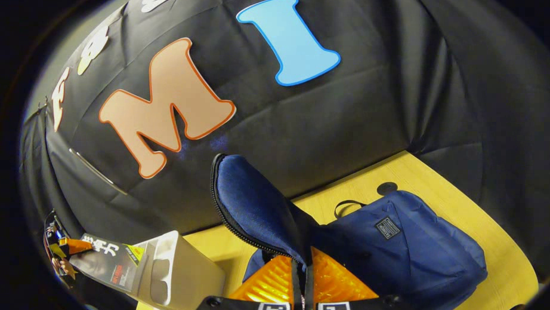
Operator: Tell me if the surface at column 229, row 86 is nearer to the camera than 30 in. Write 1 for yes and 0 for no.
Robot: 1
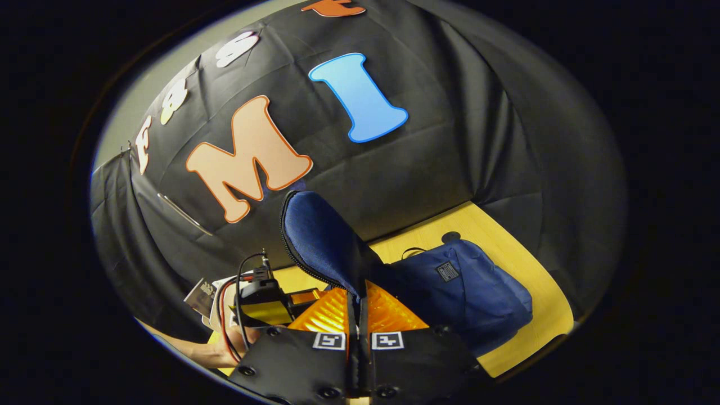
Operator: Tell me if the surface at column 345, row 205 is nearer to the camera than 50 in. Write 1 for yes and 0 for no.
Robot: 1
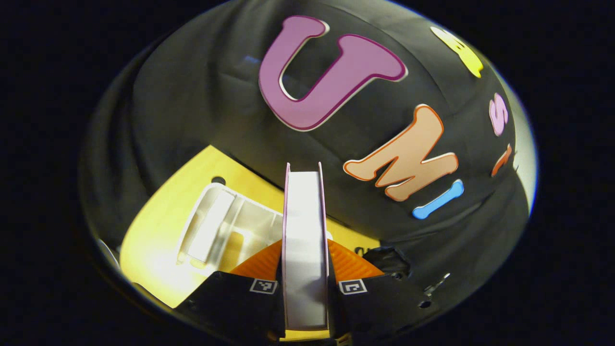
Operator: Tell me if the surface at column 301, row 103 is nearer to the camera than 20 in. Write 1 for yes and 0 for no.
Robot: 1
